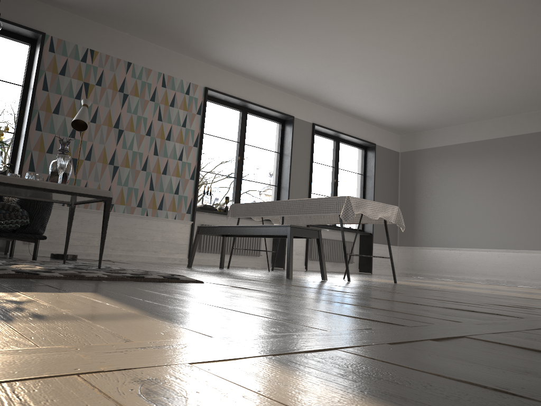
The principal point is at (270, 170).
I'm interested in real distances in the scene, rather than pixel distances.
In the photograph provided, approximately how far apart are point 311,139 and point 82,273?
6446 millimetres

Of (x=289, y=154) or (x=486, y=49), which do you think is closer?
(x=486, y=49)

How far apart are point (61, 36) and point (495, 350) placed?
600 cm

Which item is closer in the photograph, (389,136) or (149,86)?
(149,86)

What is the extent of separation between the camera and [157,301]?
1.49 m

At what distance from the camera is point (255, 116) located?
793 centimetres

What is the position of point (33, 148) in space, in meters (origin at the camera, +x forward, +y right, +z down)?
(5.43, -2.75, -0.26)

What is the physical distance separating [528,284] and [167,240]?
19.4 feet

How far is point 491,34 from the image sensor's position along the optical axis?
5.65 m

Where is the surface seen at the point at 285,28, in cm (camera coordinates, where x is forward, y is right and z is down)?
(586, 19, -179)

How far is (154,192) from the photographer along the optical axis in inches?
250

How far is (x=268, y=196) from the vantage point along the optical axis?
48.0 m

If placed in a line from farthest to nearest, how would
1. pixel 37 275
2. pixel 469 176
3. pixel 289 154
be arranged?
1. pixel 469 176
2. pixel 289 154
3. pixel 37 275

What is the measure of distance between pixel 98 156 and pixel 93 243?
1.08 m

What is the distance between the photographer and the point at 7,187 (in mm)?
2750

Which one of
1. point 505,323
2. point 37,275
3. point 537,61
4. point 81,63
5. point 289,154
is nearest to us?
point 505,323

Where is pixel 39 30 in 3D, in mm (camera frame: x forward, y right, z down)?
(5599, -2762, -1677)

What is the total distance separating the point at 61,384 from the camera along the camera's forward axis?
1.75 ft

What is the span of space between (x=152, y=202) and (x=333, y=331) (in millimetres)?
5507

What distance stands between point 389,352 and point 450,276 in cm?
870

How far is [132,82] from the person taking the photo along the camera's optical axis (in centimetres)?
631

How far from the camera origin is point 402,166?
33.1 ft
